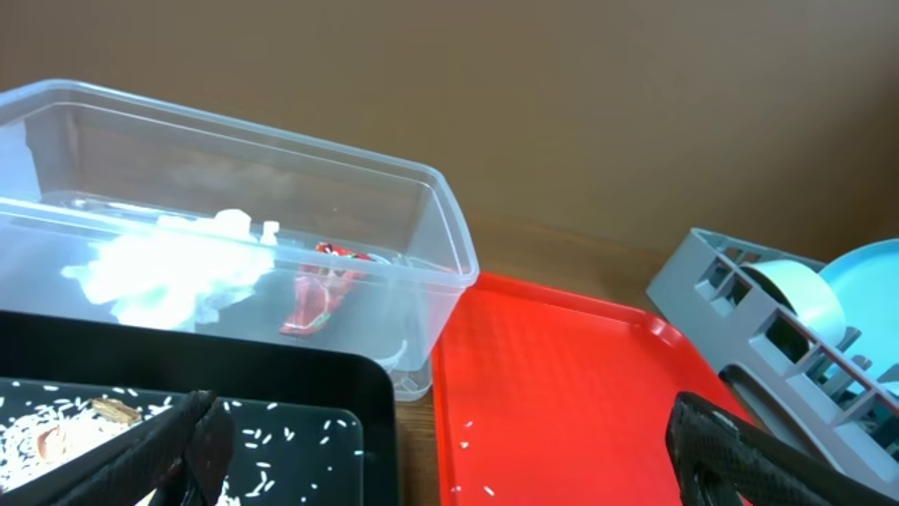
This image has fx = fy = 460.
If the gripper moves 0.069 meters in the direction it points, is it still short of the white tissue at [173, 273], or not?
yes
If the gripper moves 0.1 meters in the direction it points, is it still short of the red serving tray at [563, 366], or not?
yes
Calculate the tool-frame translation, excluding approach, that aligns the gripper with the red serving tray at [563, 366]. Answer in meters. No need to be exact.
right 0.10 meters / down 0.20 meters
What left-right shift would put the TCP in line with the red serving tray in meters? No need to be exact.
right 0.10 meters
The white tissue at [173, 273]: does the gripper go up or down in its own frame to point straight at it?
down
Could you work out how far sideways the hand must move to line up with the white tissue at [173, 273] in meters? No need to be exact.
left 0.15 meters
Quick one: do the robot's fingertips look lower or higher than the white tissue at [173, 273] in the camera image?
lower
